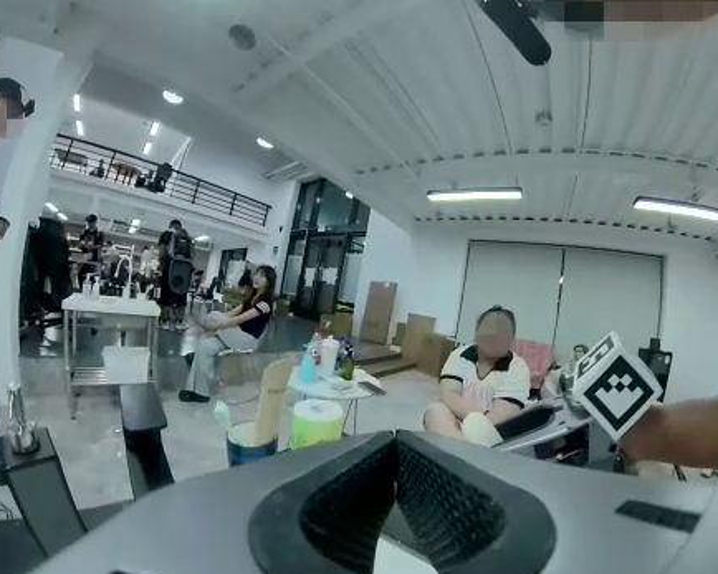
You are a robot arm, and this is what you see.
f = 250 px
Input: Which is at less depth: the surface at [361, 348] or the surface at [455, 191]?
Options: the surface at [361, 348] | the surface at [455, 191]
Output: the surface at [455, 191]
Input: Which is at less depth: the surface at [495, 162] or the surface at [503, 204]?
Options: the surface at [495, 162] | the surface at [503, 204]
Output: the surface at [495, 162]
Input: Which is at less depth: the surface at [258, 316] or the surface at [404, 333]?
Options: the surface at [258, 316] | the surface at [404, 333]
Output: the surface at [258, 316]
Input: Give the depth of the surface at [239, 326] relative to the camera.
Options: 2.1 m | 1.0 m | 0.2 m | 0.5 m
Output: 2.1 m
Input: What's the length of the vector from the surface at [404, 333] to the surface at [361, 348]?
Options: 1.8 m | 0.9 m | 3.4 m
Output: 0.9 m
